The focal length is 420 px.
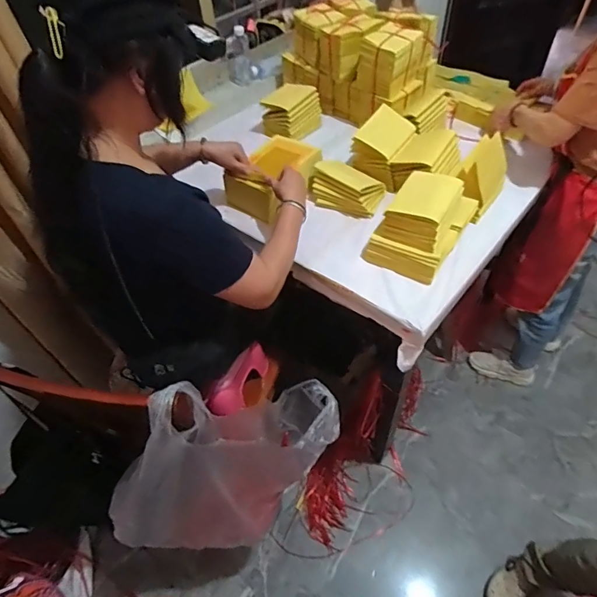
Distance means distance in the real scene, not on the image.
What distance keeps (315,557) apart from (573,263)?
116.3cm

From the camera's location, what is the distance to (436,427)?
1.524 metres

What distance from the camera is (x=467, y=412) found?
1.553m

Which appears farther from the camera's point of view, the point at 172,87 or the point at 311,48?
the point at 311,48

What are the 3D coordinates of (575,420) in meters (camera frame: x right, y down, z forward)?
(0.984, 0.432, 1.507)

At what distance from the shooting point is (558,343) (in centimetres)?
166.4

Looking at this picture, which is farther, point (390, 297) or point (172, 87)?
point (390, 297)

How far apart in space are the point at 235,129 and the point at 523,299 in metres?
1.106

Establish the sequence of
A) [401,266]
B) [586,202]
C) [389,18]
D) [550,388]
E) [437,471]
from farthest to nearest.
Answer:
[550,388] → [437,471] → [389,18] → [586,202] → [401,266]

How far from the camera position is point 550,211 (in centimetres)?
115.3

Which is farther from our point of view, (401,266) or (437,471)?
(437,471)

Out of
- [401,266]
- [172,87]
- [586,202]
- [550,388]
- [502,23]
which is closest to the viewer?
[172,87]

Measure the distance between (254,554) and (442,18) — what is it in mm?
2403

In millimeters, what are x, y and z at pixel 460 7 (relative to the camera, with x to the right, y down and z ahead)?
(764, -1367, 1995)

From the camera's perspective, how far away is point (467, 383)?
5.347ft

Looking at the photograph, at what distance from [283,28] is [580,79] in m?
1.042

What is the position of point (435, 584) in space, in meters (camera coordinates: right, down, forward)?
(0.428, 0.892, 1.323)

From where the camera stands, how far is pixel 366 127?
3.582ft

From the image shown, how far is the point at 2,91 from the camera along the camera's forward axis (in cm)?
82.4

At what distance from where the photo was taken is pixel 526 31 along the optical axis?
6.639ft

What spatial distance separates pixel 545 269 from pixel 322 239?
27.61 inches

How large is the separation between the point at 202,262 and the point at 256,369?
480 millimetres

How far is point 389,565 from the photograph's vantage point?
1.300 m
